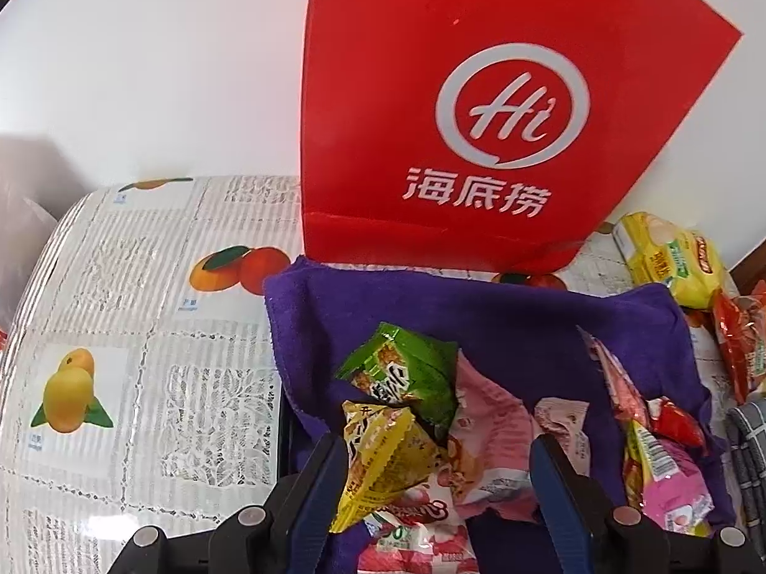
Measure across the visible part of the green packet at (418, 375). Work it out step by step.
Physical span: about 5.9 cm
Endpoints: (365, 342), (455, 398)
Apparent span = sqrt((455 - 365)^2 + (398 - 342)^2) = 106 px
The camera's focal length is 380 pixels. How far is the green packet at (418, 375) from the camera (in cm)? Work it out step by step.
Depth = focal length * physical span / apparent span = 380 * 5.9 / 106 = 21.2 cm
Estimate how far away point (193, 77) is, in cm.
20.7
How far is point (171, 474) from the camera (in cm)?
18.0
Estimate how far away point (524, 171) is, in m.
0.216
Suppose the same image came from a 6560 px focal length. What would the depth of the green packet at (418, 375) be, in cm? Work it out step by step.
Depth = focal length * physical span / apparent span = 6560 * 5.9 / 106 = 365.1 cm
